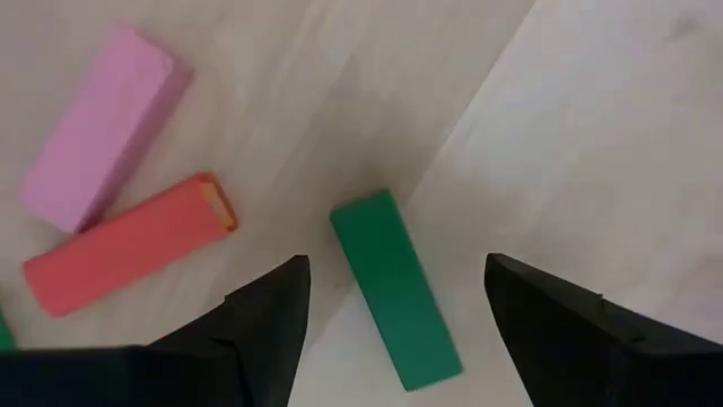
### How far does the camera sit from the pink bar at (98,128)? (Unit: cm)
13.5 cm

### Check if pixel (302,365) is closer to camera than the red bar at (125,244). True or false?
false

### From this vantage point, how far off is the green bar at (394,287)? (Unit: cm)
14.2 cm

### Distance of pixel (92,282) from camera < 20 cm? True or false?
true

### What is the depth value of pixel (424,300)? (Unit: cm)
14.2 cm

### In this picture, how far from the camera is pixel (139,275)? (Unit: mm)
138 mm

